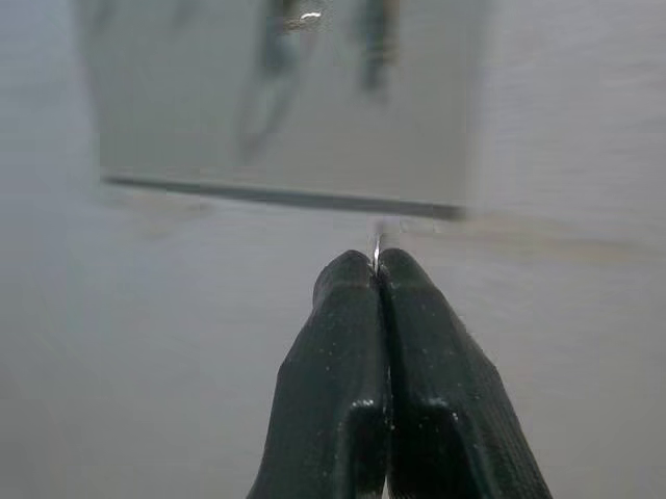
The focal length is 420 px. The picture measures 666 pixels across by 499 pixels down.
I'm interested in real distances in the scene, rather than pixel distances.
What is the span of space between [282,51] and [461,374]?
262 millimetres

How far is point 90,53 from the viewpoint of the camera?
0.314 meters

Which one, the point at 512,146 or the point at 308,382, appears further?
the point at 512,146

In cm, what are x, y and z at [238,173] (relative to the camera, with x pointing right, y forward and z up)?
(-6.8, 31.5, 5.4)

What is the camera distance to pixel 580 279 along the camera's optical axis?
280 millimetres

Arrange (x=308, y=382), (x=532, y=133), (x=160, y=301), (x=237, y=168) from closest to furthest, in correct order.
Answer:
(x=308, y=382)
(x=532, y=133)
(x=237, y=168)
(x=160, y=301)

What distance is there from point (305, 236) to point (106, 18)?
0.209m

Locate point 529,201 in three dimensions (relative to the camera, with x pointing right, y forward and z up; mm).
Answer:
(127, 271, 28)

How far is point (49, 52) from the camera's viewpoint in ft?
1.064

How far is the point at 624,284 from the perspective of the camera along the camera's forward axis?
274 millimetres

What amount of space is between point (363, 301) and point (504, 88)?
0.749ft

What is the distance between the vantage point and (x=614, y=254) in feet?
0.883

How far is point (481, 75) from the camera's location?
0.251 metres

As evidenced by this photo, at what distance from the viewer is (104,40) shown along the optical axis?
1.008 feet

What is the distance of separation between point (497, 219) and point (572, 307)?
0.080m

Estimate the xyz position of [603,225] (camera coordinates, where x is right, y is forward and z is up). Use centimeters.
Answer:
(17.2, 26.5, 1.3)

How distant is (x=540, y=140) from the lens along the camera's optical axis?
0.845 ft

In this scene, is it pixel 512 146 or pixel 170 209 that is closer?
pixel 512 146

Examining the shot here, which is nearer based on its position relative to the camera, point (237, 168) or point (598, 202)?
point (598, 202)

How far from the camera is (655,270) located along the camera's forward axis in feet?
0.874

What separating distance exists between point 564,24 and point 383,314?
241mm

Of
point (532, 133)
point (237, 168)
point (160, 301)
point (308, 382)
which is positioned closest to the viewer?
point (308, 382)

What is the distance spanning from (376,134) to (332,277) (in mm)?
212
